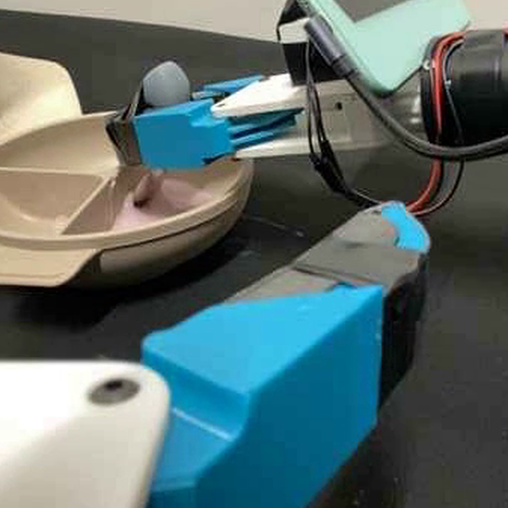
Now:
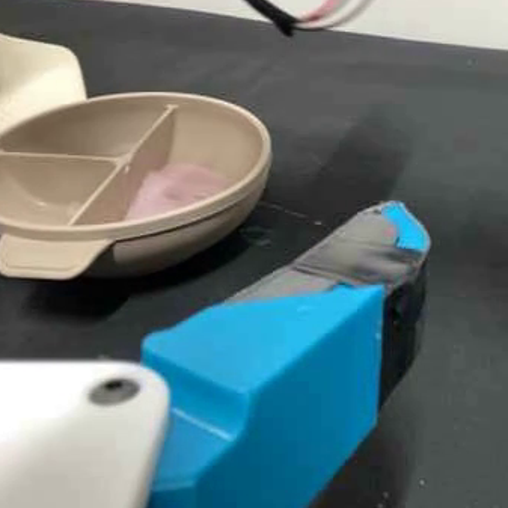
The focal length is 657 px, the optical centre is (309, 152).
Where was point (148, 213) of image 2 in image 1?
[134, 223]
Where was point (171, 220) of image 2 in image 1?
[155, 231]
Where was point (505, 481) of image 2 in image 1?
[473, 477]
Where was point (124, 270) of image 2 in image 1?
[110, 280]
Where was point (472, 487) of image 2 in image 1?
[442, 483]
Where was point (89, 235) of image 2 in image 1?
[77, 245]
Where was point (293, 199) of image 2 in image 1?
[275, 211]
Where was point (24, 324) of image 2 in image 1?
[12, 333]
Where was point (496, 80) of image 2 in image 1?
hidden
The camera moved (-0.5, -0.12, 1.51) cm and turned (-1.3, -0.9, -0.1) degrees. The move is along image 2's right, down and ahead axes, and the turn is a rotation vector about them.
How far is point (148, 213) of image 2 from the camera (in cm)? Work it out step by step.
Match in image 1: (134, 223)
Lens distortion: small
With the camera's turn undone = (134, 223) rotated by (1.3, 0.9, 0.1) degrees = (145, 207)
Shift in y = 207 - 213 = -6 px, too small to triangulate
Depth by eye ≈ 38.5 cm
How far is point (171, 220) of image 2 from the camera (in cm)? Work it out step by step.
Match in image 1: (155, 231)
Lens distortion: small
With the camera's turn undone = (155, 231) rotated by (1.3, 0.9, 0.1) degrees = (166, 215)
Shift in x = 166 - 171 = -5 px, too small to triangulate
Depth by eye ≈ 33.1 cm
